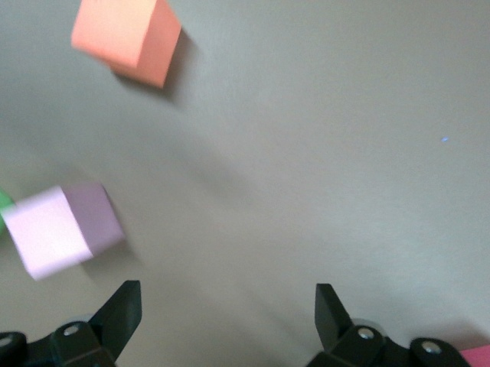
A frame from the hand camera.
Compared with the jaws, the orange cube @ x=132, y=34 is off to the left.
Getting the fingertips onto the pale pink block @ x=60, y=227 requires moving 0.15 m left, 0.02 m up and 0.09 m forward.
In the camera picture, the jaws need to travel toward the orange cube @ x=132, y=34 by going up.
In the pointing direction, the distance still to close between the jaws and the orange cube @ x=132, y=34 is 0.09 m.
